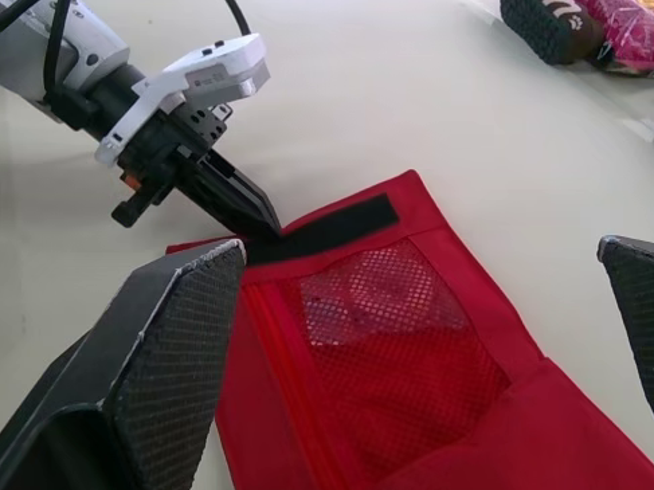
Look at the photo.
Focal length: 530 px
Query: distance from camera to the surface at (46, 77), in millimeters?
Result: around 296 mm
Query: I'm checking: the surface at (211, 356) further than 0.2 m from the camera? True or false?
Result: false
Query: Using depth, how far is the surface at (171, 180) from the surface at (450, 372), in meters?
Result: around 0.196 m
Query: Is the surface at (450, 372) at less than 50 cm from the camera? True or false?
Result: true
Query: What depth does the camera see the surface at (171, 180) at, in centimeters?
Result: around 31.8 cm
